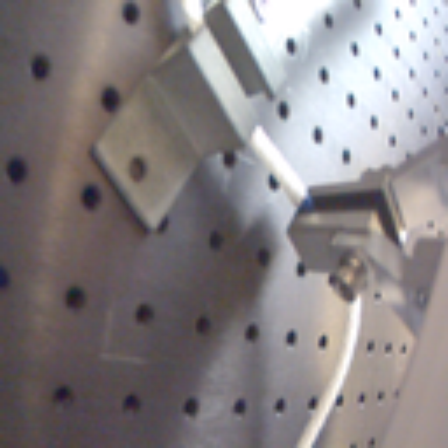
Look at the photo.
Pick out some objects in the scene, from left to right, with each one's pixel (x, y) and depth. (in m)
metal bracket: [194, 106], 0.113 m
metal bracket: [236, 26], 0.107 m

